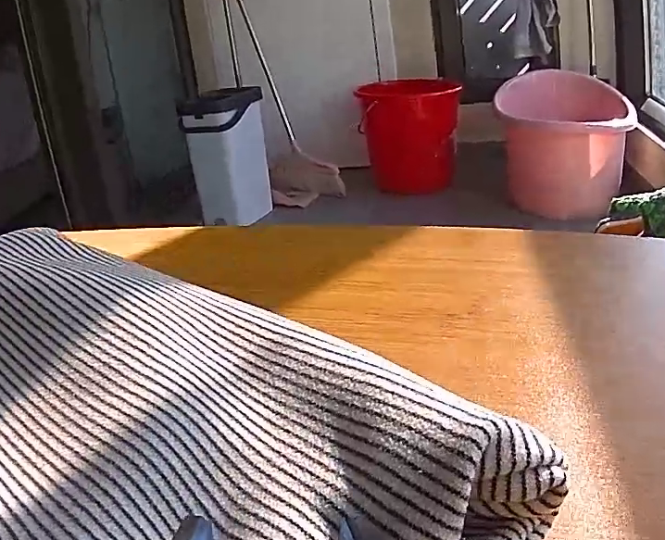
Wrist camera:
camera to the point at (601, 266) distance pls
Roughly 1.2 feet
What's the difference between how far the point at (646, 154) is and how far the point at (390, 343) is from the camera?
Roughly 5.2 feet
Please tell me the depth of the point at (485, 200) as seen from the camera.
Roughly 6.6 feet
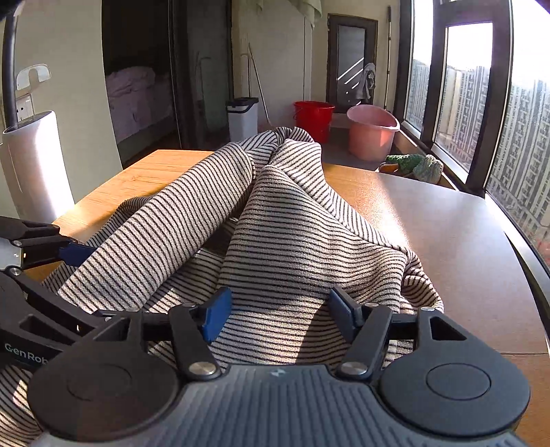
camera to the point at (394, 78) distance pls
Roughly 5.8 feet
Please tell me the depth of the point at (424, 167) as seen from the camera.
Roughly 4.1 feet
